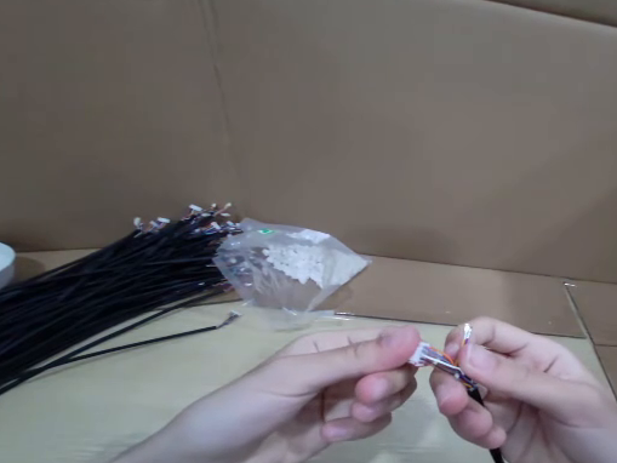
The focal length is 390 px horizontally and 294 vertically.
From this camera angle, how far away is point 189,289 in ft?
1.930

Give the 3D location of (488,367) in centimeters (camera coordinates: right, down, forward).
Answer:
(6.5, 6.9, 13.0)

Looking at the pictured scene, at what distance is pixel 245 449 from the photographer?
0.154 meters

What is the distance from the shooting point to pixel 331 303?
55.2 cm

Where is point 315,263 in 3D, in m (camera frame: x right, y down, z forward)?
(0.011, 0.065, 0.620)

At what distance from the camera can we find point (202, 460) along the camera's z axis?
15.5 centimetres

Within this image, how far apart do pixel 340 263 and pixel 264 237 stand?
13.8 cm

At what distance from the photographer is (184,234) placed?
24.39 inches

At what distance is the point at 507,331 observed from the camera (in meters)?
0.161

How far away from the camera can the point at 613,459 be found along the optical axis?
10.9cm

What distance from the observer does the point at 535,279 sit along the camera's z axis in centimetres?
58.8

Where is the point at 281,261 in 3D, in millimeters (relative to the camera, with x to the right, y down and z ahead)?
(-37, 61, 626)

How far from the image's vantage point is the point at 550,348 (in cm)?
15.4
